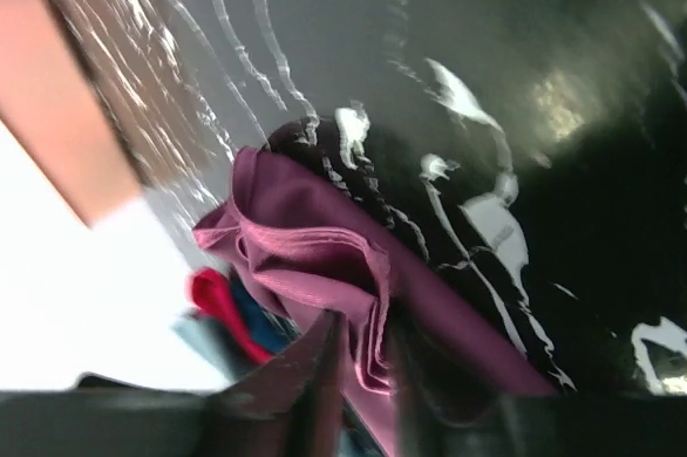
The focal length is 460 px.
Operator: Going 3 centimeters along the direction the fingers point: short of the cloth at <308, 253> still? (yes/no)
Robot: no
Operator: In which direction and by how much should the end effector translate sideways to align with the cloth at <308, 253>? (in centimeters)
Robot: left 1.7
